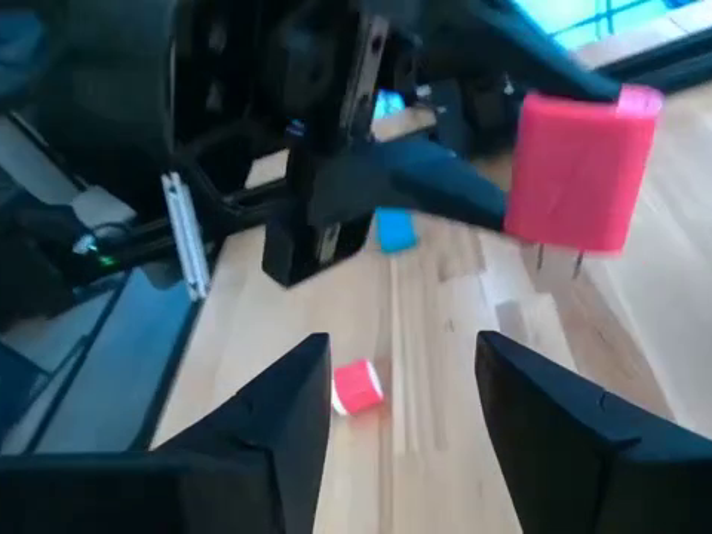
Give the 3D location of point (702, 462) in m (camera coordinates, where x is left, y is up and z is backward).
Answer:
(-0.033, -0.018, -0.044)

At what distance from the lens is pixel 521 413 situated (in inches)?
3.19

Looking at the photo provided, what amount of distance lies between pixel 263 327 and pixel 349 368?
0.150 meters

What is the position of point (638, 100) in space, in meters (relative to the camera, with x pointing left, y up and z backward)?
(-0.072, 0.042, -0.119)

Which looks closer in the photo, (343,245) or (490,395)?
(490,395)

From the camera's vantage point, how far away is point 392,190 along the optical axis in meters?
0.166

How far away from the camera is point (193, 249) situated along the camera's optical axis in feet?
1.896

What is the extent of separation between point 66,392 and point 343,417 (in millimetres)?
2179

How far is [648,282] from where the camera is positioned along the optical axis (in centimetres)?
34.5

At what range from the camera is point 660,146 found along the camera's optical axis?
17.32 inches

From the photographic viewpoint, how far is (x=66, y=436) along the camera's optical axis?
1874mm

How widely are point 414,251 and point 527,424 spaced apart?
0.401 meters

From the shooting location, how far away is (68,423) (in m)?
1.925

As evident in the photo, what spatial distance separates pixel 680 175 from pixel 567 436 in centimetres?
43.3

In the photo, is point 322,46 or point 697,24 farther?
point 697,24

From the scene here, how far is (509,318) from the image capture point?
0.374 meters

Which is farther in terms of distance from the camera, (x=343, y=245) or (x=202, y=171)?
(x=202, y=171)

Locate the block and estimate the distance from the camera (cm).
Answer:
(580, 163), 12.0 cm
